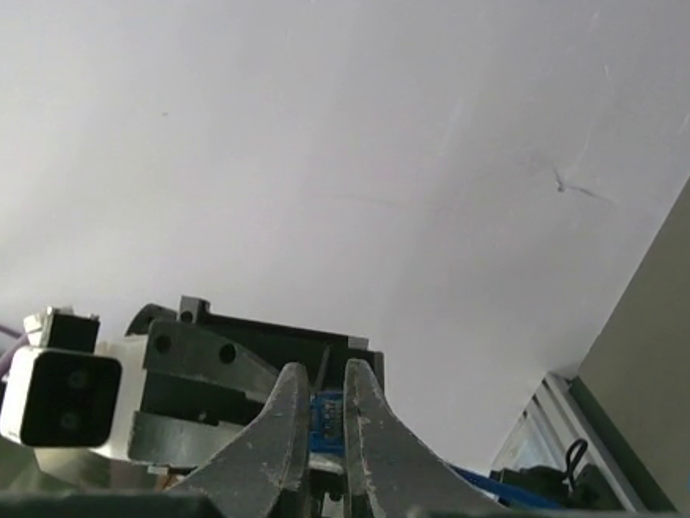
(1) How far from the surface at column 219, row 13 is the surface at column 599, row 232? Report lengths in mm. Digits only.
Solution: 579
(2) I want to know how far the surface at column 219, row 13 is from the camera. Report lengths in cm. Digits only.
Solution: 78.1
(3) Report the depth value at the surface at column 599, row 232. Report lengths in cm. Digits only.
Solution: 85.1
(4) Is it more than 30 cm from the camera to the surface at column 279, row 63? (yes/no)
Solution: Yes.
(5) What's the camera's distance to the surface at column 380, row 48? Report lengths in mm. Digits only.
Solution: 788
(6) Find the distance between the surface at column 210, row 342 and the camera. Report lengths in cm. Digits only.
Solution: 25.2
